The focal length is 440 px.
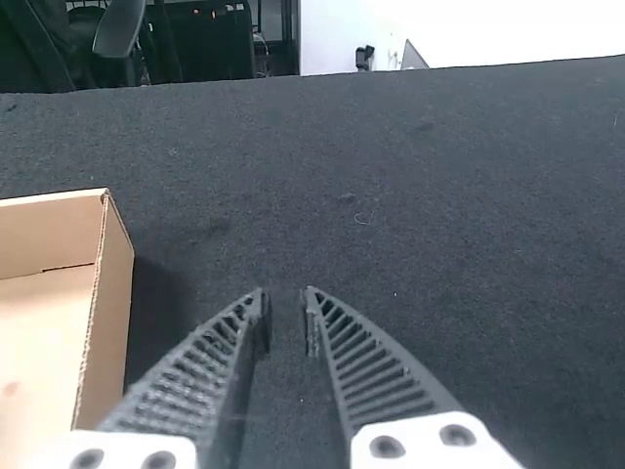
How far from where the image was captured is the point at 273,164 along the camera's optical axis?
0.309 meters

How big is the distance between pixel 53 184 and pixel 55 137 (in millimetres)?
54

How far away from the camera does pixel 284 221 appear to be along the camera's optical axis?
0.273 meters

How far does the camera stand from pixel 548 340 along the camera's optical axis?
8.60 inches

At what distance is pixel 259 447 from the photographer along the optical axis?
0.185 meters

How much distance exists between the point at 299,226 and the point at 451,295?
0.096 metres

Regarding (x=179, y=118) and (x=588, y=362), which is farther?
(x=179, y=118)

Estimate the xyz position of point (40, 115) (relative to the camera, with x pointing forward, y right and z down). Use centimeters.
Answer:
(35.1, -21.0, -9.0)

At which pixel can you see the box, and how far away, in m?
(59,293), 0.239 m

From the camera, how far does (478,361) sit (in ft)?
0.693

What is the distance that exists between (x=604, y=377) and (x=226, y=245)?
20.2cm

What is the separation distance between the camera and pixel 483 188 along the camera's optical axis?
0.957 ft

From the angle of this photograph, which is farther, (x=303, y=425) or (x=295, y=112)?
(x=295, y=112)

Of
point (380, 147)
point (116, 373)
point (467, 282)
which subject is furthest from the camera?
point (380, 147)

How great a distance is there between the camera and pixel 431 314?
0.750 ft

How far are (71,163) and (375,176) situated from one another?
0.695 ft

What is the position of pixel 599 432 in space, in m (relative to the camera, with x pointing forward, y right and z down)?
(0.189, 0.125, 0.087)

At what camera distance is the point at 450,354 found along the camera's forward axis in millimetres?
214
